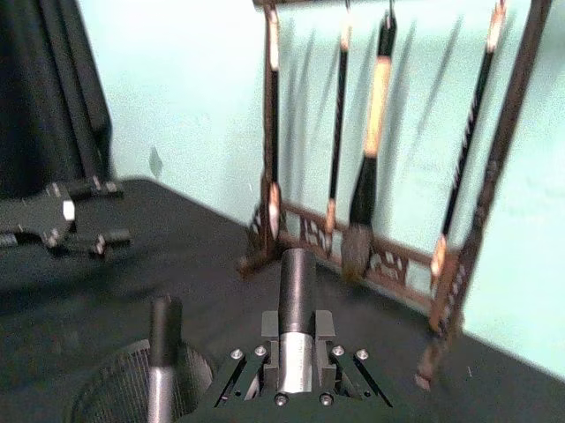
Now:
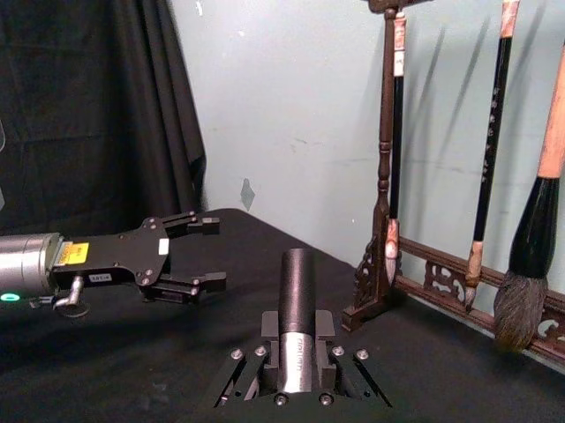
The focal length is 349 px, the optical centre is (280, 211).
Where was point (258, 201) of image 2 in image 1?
[165, 168]
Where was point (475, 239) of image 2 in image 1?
[330, 200]
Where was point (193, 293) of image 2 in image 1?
[100, 251]
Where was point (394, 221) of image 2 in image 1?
[275, 187]
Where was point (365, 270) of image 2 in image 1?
[255, 229]
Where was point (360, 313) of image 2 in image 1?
[251, 263]
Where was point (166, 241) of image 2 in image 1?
[70, 204]
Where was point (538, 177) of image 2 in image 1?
[363, 154]
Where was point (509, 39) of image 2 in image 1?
[346, 54]
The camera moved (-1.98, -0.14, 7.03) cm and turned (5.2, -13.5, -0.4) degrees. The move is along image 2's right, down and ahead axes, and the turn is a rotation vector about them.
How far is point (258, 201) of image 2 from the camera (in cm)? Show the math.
In image 1: (165, 168)
Lens distortion: small
Without the rotation = (165, 168) rotated by (-5.2, 13.5, 0.4) degrees = (252, 201)
Disparity in x = 252 - 258 = -6 px, too small to triangulate
Estimated depth ~ 74.1 cm
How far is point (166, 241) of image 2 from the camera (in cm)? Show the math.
In image 1: (70, 204)
Lens distortion: small
Without the rotation = (70, 204) rotated by (-5.2, 13.5, 0.4) degrees = (169, 234)
Disparity in y = 234 - 241 = -7 px, too small to triangulate
Estimated depth ~ 32.7 cm
